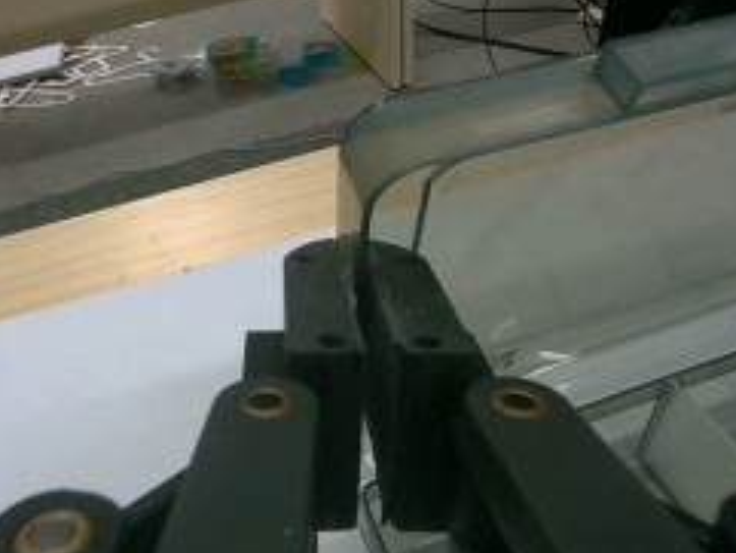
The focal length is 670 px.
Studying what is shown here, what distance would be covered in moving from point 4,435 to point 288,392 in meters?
0.220

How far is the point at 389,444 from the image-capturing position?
0.081m

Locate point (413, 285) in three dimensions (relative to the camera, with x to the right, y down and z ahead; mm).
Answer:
(6, 1, 92)

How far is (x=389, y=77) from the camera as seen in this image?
5.659 feet

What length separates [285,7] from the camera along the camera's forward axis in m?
2.150

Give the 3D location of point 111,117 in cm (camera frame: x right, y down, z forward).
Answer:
(-69.5, -42.9, 171.1)

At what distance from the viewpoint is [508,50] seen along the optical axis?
182.8 centimetres

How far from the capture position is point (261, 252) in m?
0.316

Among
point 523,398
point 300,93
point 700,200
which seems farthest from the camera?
point 300,93

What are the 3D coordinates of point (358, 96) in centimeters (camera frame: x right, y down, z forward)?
(-2.8, -47.3, 172.9)

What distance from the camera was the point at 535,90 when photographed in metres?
0.095

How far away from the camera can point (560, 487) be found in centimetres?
6.0

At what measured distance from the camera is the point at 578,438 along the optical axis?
0.220ft

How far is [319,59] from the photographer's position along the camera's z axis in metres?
1.860

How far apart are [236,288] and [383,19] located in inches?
58.88

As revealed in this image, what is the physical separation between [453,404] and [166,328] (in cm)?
22.5

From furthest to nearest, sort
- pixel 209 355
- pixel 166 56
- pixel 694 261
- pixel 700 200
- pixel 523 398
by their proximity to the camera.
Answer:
pixel 166 56, pixel 209 355, pixel 694 261, pixel 700 200, pixel 523 398

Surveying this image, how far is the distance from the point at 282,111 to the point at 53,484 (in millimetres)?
1545

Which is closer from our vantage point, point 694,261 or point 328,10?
point 694,261

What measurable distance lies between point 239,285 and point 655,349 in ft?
0.564

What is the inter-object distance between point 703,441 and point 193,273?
21.2 centimetres

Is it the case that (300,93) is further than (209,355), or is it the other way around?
(300,93)

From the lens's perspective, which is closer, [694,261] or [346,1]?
[694,261]
